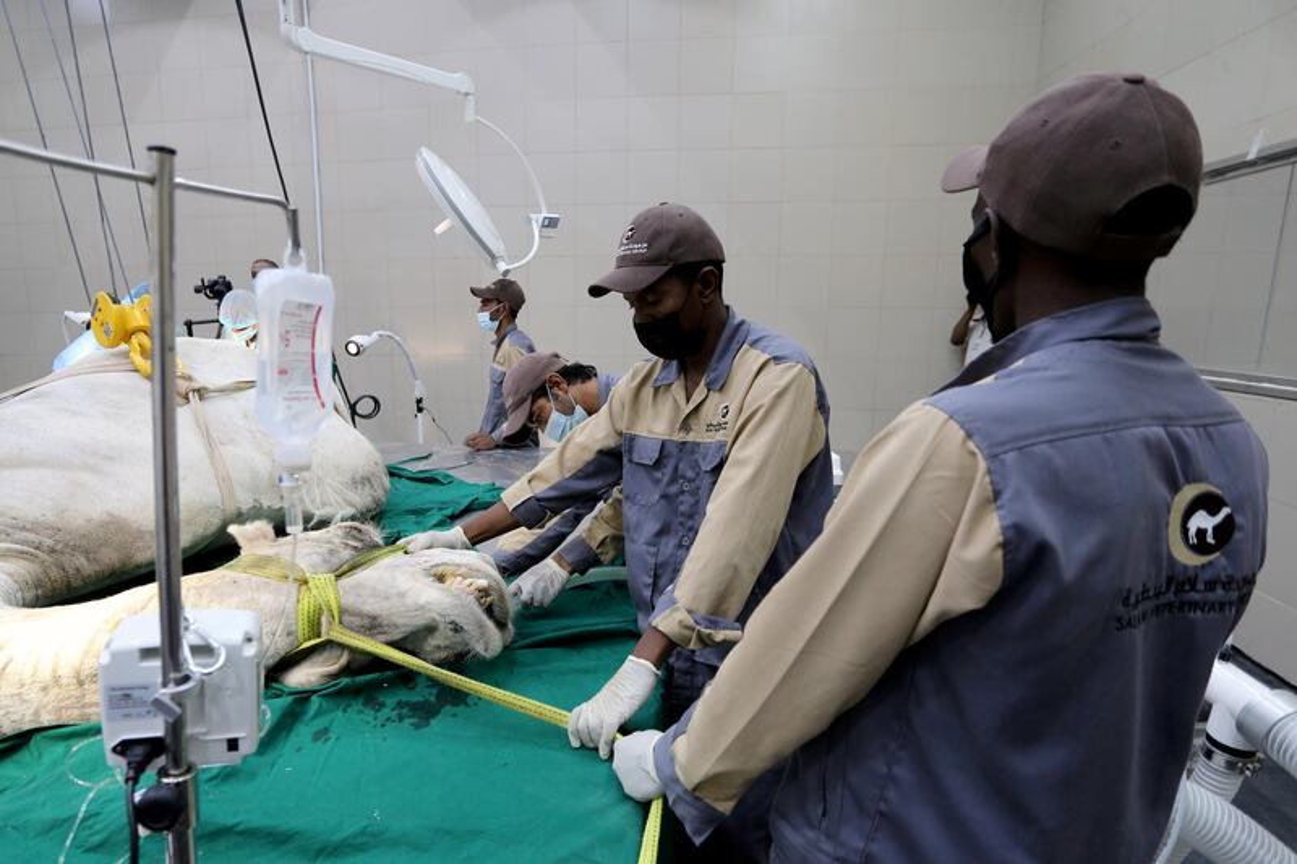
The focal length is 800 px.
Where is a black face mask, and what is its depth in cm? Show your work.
Position in the image: (976, 278)
Endpoints: (978, 219), (993, 333)
Size in the image = √((993 - 978)² + (333 - 219)²) = 115 px
Physical size ≈ 12.9 cm
Distance = focal length × physical size / size in the image = 800 × 12.9 / 115 = 89.7 cm
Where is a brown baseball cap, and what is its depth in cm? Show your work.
Position in the image: (1088, 167)
Endpoints: (942, 187), (1202, 148)
Size in the image = √((1202 - 942)² + (187 - 148)²) = 263 px
Physical size ≈ 23.6 cm
Distance = focal length × physical size / size in the image = 800 × 23.6 / 263 = 71.8 cm
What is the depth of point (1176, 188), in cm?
71.0
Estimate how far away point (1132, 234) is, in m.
0.73
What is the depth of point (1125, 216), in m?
0.72
